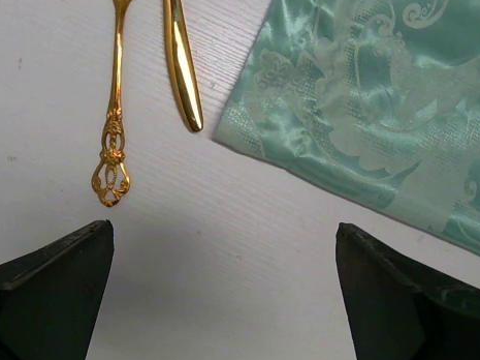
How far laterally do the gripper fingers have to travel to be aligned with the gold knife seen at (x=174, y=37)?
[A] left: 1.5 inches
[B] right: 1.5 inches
[A]
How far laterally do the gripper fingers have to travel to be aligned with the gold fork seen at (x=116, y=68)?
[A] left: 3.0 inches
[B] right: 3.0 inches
[A]
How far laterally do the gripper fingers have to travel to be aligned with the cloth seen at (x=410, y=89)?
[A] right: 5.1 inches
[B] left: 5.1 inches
[A]
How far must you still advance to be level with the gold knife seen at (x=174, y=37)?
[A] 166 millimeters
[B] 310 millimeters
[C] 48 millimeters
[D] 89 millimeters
[A]
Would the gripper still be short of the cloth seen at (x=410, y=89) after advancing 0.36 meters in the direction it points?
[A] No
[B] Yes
[A]
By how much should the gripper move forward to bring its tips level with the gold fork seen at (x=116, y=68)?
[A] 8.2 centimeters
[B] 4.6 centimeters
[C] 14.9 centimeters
[C]
